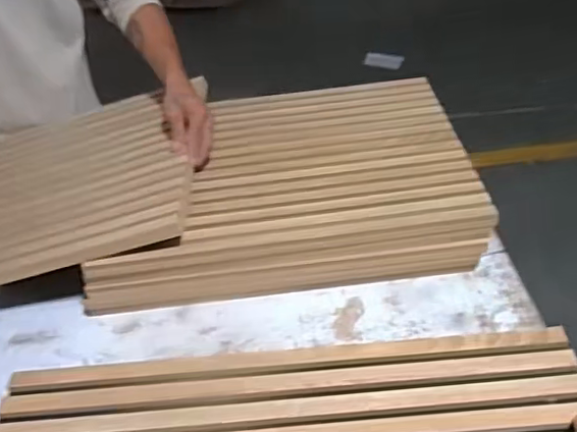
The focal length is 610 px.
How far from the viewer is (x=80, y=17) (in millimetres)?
1170

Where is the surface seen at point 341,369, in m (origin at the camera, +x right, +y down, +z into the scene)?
(0.054, 0.157, 0.610)

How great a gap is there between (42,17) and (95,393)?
78.4 centimetres

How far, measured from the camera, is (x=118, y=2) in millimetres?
1097

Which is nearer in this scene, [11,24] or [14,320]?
[14,320]

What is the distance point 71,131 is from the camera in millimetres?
1214

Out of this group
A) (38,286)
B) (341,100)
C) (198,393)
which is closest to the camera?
(198,393)

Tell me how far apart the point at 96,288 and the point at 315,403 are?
0.427 metres

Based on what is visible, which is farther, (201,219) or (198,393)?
(201,219)

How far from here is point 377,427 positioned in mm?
556

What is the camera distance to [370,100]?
1.113 m

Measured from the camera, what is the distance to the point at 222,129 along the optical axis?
1.051 meters

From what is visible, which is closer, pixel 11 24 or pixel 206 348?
pixel 206 348

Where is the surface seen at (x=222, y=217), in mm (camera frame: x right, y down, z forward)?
(-93, 3, 878)

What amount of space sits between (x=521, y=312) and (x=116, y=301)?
57.4cm

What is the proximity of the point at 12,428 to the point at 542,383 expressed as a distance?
1.695ft

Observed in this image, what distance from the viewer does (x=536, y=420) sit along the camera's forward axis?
1.773 ft

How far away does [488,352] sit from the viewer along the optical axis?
59.7cm

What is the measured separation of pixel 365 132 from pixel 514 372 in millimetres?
537

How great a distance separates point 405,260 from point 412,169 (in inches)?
5.62

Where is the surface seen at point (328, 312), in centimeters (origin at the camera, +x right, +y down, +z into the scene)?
(5.9, 14.0, 87.3)

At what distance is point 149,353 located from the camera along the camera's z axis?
851 millimetres

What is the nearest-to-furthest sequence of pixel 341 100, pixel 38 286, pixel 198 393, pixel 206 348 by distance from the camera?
pixel 198 393, pixel 206 348, pixel 38 286, pixel 341 100
